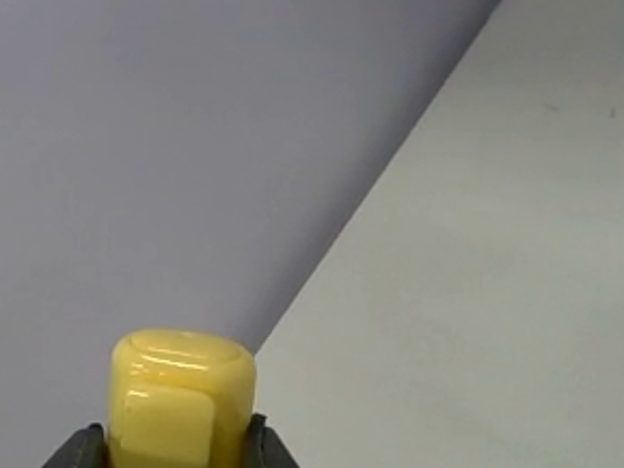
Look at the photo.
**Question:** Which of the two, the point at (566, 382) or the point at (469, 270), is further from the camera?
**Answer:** the point at (469, 270)

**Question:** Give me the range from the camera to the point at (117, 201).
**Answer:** 63.7 cm

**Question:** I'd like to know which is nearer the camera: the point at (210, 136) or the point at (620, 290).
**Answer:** the point at (620, 290)

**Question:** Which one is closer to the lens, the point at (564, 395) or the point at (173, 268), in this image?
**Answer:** the point at (564, 395)

